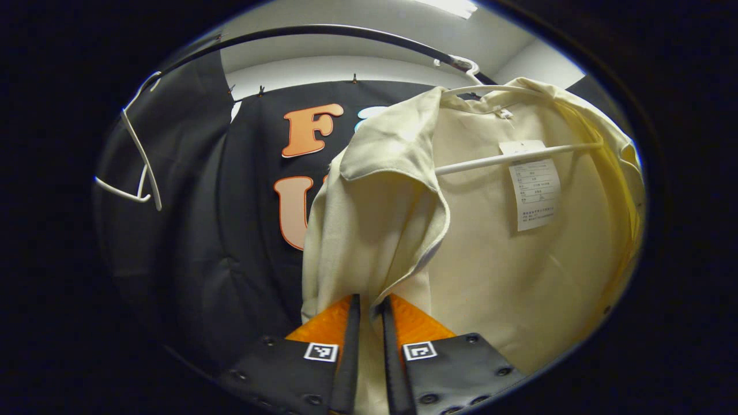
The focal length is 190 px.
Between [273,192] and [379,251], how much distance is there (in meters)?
0.621

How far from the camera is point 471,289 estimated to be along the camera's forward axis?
158mm

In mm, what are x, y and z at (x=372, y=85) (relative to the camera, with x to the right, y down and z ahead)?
(28, -805, 819)

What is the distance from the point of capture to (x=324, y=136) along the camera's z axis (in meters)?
0.675

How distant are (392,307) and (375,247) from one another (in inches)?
2.01

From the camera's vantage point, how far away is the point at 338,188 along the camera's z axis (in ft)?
0.435

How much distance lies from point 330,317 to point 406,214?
0.312ft

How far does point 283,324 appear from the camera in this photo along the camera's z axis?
54.0 centimetres

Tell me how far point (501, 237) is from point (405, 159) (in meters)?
0.156

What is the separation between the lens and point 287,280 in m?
0.577

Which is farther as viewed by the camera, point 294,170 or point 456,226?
point 294,170

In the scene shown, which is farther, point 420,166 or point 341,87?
point 341,87

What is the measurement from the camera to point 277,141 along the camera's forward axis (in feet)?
2.172

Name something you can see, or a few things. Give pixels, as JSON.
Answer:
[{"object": "white hanger", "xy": [518, 157]}, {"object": "black rail", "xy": [323, 29]}, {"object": "cream shirt", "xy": [519, 271]}, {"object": "spare hanger", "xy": [145, 154]}]

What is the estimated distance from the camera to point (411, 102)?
0.145m

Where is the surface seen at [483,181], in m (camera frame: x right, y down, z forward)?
(0.127, -0.036, 0.172)

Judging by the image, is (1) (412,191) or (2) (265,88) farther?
(2) (265,88)

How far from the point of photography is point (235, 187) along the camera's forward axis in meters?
0.609
